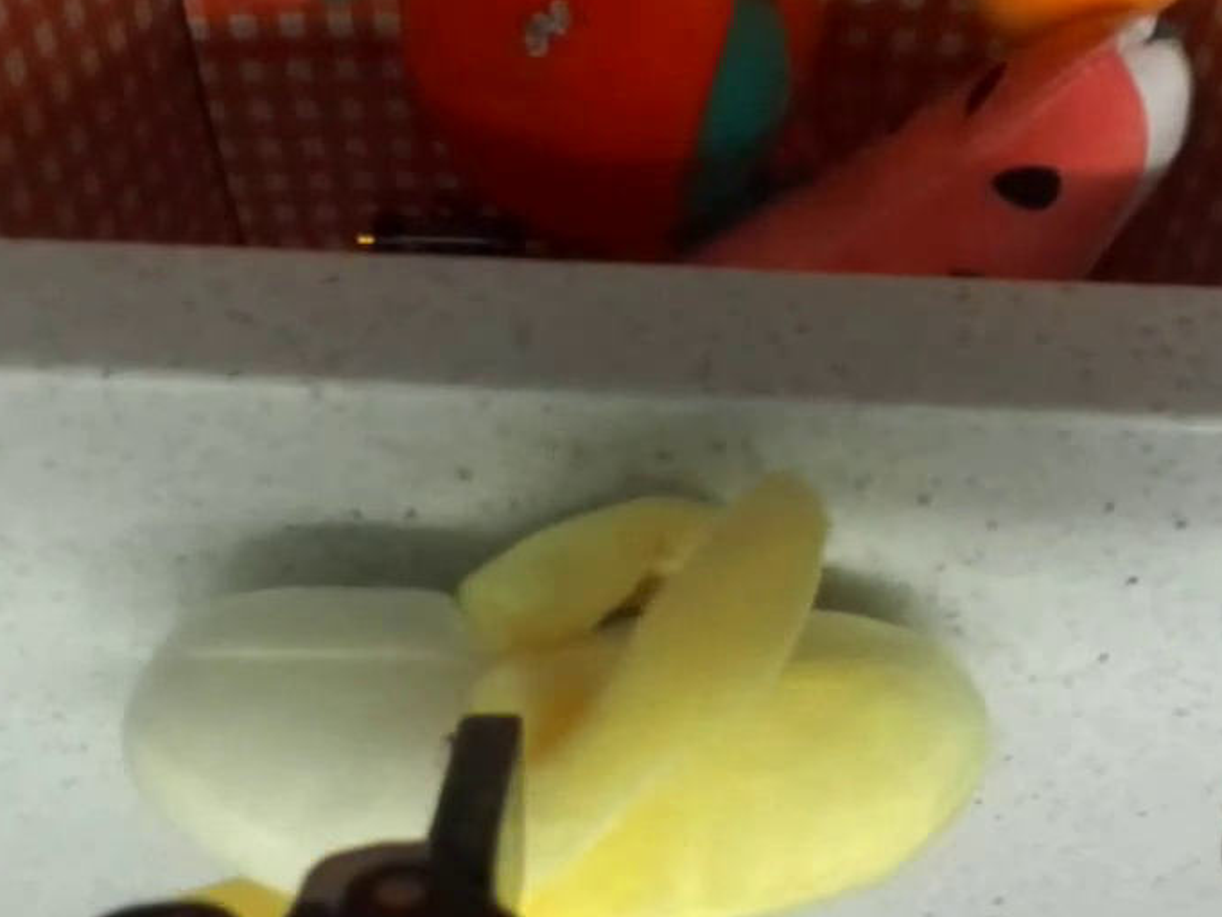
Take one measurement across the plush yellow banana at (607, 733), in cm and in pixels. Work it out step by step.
Real size ≈ 11.6 cm
Endpoints: (192, 834), (942, 653)
Size in pixels = √((942 − 192)² + (834 − 653)²) = 772 px
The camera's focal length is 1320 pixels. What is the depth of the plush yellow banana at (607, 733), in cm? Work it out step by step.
Depth = focal length × real size ÷ size in pixels = 1320 × 11.6 ÷ 772 = 19.8 cm
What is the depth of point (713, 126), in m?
0.233
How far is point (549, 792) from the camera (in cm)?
16.9
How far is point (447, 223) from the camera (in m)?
0.328
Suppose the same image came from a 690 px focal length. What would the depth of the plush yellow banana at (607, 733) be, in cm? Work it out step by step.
Depth = focal length × real size ÷ size in pixels = 690 × 11.6 ÷ 772 = 10.4 cm
